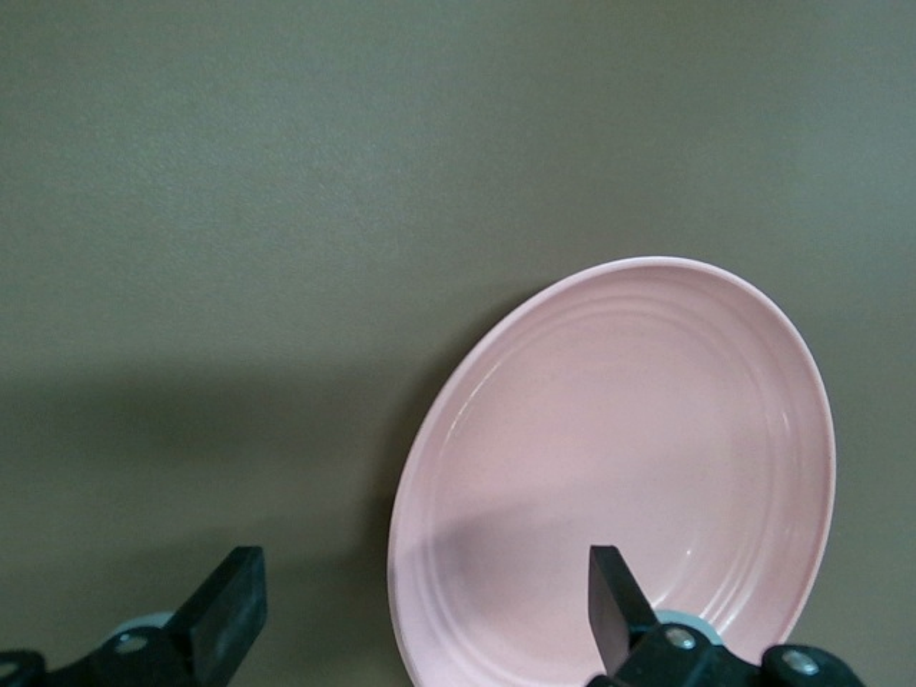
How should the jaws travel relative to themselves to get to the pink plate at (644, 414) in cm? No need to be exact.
8 right / 3 up / 7 forward
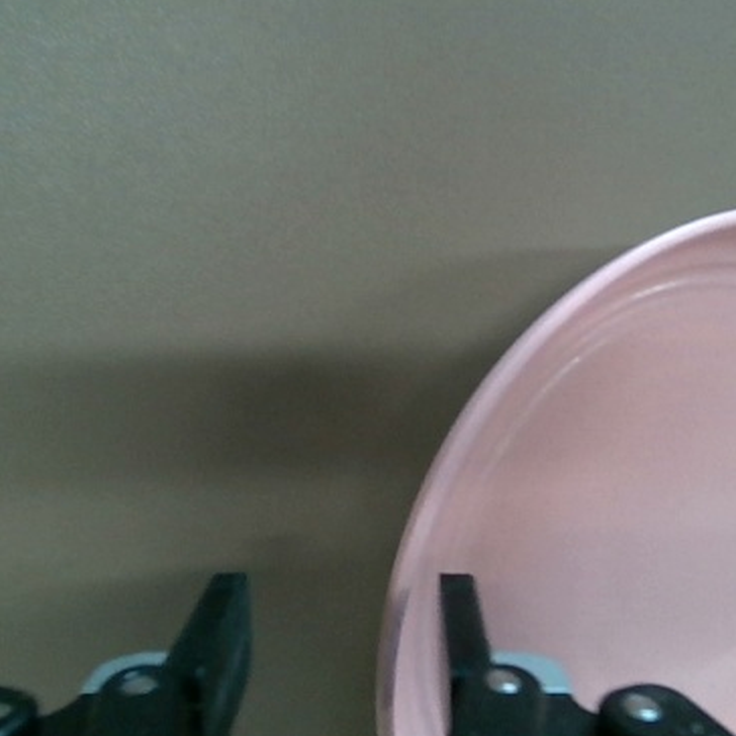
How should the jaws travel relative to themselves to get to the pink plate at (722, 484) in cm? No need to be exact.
10 right / 2 up / 4 forward
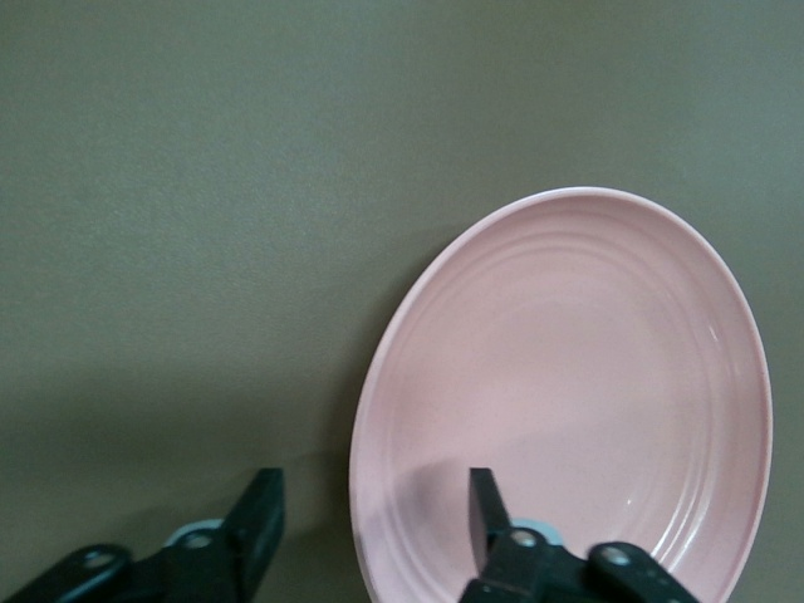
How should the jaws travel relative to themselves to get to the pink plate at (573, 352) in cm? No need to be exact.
8 right / 4 up / 5 forward
